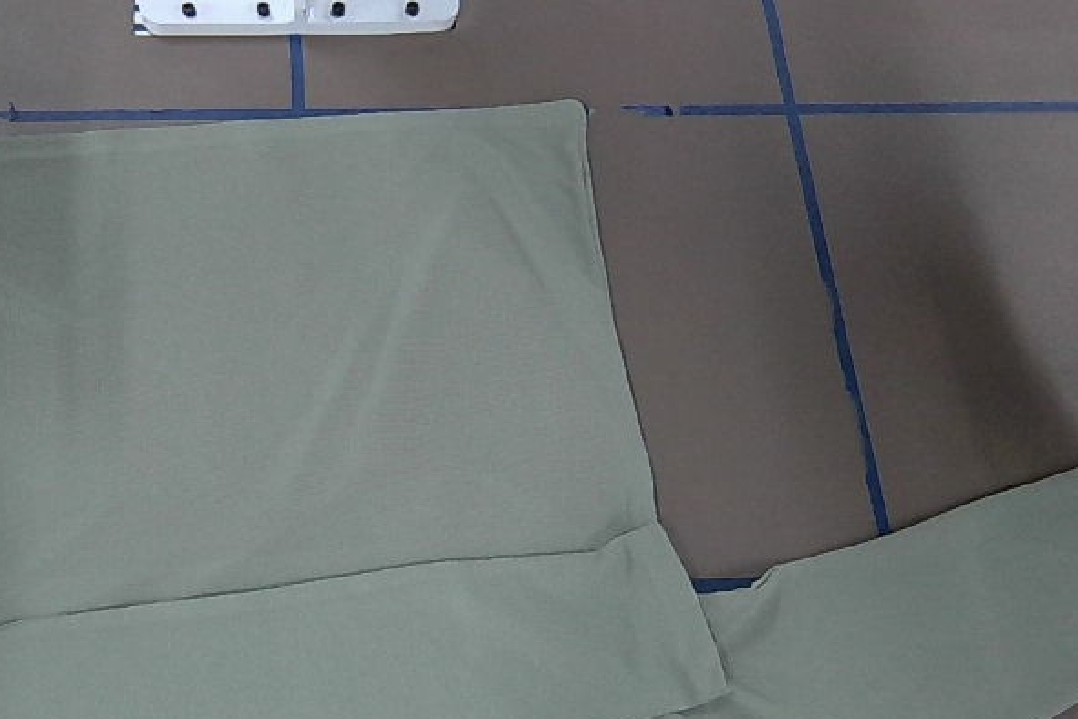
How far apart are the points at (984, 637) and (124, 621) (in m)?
0.57
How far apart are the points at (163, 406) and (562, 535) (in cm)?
29.2
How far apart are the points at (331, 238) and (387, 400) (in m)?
0.14
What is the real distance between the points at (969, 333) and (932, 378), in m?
0.05
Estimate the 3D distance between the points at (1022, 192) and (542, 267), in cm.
40.3
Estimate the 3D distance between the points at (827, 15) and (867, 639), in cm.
54.5
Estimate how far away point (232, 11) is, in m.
1.02
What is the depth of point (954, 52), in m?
1.06
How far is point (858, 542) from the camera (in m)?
0.86
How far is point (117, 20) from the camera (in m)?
1.03
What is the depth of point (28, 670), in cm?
79.9
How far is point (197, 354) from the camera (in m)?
0.90
